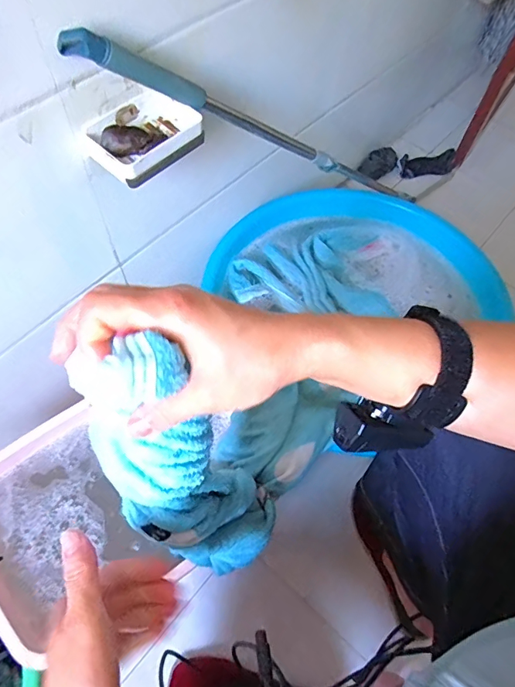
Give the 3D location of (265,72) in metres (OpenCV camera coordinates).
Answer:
(0.023, -0.769, 1.264)

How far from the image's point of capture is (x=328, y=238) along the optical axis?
3.287 ft

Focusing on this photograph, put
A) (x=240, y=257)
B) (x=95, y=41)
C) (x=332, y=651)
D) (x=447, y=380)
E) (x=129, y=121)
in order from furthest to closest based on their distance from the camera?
(x=240, y=257) > (x=332, y=651) > (x=129, y=121) > (x=95, y=41) > (x=447, y=380)

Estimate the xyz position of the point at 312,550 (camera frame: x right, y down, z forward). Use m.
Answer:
(0.097, 0.368, 0.793)

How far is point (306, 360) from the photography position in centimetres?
25.6

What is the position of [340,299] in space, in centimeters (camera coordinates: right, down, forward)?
(17.3, -9.1, 92.6)

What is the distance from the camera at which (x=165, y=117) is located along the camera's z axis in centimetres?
59.1

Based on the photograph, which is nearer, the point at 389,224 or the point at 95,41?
the point at 95,41

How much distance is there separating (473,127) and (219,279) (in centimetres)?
90.6

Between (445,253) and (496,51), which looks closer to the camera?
(445,253)

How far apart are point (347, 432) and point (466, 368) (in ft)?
0.30

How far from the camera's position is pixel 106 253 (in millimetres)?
704

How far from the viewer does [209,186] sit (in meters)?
0.78

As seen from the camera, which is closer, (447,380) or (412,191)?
(447,380)

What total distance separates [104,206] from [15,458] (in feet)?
1.34

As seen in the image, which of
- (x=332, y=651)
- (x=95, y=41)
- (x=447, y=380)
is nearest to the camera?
(x=447, y=380)

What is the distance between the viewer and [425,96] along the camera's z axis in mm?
1391

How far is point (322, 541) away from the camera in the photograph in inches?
31.45

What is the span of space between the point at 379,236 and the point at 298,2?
64.7cm

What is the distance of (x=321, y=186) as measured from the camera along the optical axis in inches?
39.27

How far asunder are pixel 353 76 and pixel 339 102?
0.07 meters

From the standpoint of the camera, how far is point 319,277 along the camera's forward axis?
94.9cm

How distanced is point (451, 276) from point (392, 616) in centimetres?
65.9
